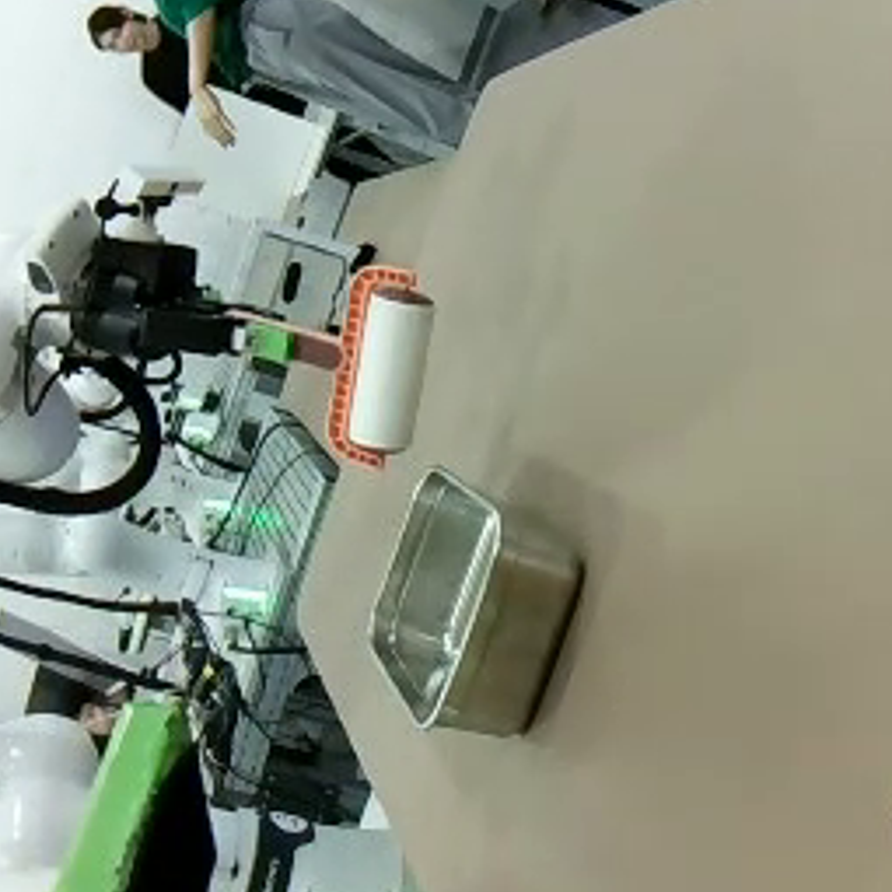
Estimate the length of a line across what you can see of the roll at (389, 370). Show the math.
Real size ≈ 10.8 cm
Edge pixels: (376, 447), (403, 289)
Size in pixels = sqrt((403 - 376)^2 + (447 - 289)^2) = 160 px
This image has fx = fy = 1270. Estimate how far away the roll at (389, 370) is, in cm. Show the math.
Depth = focal length * real size / size in pixels = 1270 * 10.8 / 160 = 85.7 cm
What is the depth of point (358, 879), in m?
1.108
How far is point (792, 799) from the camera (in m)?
0.446
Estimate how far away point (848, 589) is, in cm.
46.1
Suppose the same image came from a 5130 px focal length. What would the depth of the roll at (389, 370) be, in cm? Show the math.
Depth = focal length * real size / size in pixels = 5130 * 10.8 / 160 = 346.3 cm
